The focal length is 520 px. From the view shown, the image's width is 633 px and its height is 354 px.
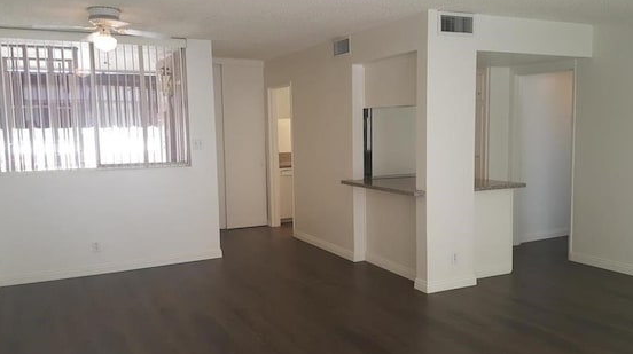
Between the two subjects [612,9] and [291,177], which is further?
[291,177]

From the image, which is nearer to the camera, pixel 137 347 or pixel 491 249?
pixel 137 347

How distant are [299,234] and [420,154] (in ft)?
9.24

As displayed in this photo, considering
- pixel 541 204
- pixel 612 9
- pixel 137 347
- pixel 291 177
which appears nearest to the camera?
pixel 137 347

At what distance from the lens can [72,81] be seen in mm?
5215

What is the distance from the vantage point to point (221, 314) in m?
4.19

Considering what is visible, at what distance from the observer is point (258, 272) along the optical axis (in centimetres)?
541

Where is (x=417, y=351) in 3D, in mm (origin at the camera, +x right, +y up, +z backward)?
(664, -1139, -3425)

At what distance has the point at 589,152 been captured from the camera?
5.39m

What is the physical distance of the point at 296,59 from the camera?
6657 mm

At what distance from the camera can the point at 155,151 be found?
18.6ft

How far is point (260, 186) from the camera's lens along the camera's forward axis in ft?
26.3

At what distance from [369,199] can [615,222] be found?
8.06 feet

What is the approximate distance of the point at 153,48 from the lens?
558cm

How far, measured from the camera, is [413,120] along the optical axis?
237 inches

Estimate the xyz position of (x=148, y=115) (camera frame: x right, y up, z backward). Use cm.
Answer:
(-178, 66, -557)

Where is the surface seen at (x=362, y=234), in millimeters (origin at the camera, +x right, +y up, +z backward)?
(510, -629, -5752)

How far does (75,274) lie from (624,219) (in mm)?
5505

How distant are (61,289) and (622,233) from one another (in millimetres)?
5429

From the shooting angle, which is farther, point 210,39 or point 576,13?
point 210,39

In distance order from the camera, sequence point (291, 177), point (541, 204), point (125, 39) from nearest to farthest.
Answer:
point (125, 39) → point (541, 204) → point (291, 177)

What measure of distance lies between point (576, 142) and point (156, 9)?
436 centimetres

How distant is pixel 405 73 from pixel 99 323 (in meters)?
3.40
